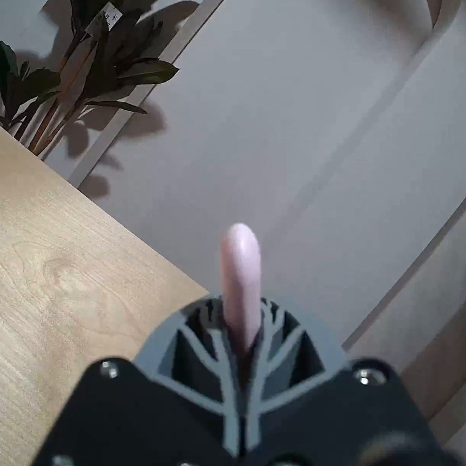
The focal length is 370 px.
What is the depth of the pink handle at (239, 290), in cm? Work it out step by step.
Physical span ≈ 1.1 cm
Opposite edges: (221, 290), (261, 290)
Span in the image = 261 - 221 = 40 px
Depth = focal length * physical span / span in the image = 370 * 1.1 / 40 = 10.2 cm
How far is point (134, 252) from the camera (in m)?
0.46
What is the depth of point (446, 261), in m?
1.89
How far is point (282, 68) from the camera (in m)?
1.70
